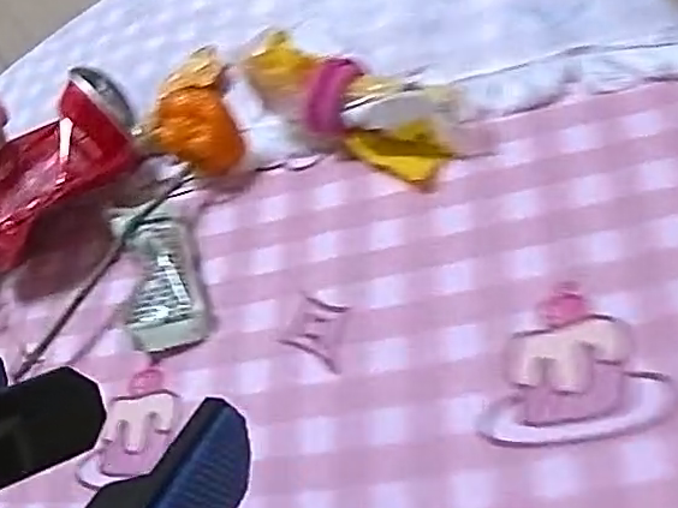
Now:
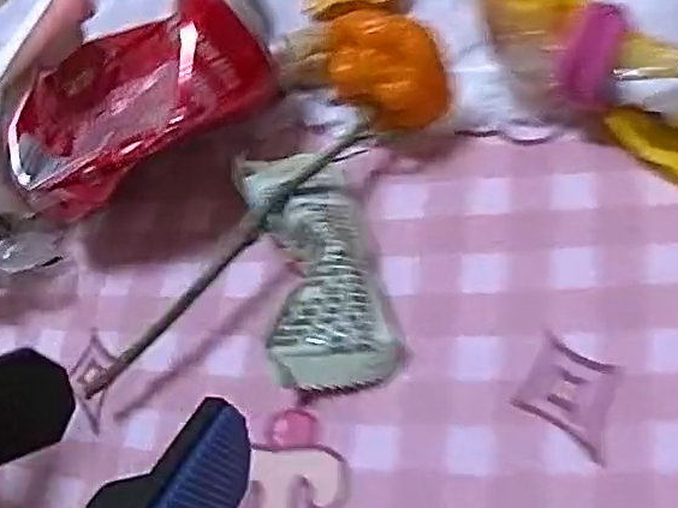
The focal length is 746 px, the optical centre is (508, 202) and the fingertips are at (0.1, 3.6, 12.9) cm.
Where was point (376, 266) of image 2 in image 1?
[197, 266]
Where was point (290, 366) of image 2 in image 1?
[139, 336]
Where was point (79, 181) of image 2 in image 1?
[2, 233]
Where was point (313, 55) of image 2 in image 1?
[156, 130]
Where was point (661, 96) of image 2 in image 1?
[368, 115]
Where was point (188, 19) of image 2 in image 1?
[66, 115]
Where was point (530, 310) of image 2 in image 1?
[294, 279]
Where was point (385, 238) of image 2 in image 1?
[205, 247]
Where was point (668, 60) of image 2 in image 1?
[379, 90]
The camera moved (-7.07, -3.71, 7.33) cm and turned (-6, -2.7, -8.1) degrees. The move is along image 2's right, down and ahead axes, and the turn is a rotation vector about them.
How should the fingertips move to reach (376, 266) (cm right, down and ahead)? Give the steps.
Same point in image 1: (197, 266)
Lens distortion: too large to triangulate
Estimated depth: about 20.4 cm
Right of the camera = (x - centre x) * depth / focal length = (376 - 508) * 20.4 / 746 = -3.6 cm
Down from the camera = (y - centre y) * depth / focal length = (266 - 202) * 20.4 / 746 = 1.8 cm
From the fingertips = (right, down, depth) - fingertips = (-3.6, 1.8, 20.4) - (0.1, 3.6, 12.9) = (-3.7, -1.8, 7.5) cm
If I closed now, would that point be between the fingertips? no
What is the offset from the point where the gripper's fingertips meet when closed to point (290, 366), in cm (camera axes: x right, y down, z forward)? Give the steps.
Same point in image 1: (139, 336)
Lens distortion: noticeable, but triangulation still works here
Corrected for the turn = (139, 336) rotated by (6, 2.7, 8.1) degrees = (176, 206)
Parallax in y = 206 - 366 = -160 px
Pixels from centre = 206 - 202 = 4 px
Depth = (focal length * move down - pixels from centre * move ahead) / parallax = (746 * (-3.71) - 4 * 7.33) / (-160) = (-2767.66 - 29.32) / (-160) = -2796.98 / (-160) = 17.5 cm
Right of the camera: about -5.4 cm
Down from the camera: about 4.1 cm
From the fingertips = (right, down, depth) - fingertips = (-5.4, 4.1, 17.5) - (0.1, 3.6, 12.9) = (-5.5, 0.5, 4.6) cm
If I closed now, would that point be between the fingertips? no
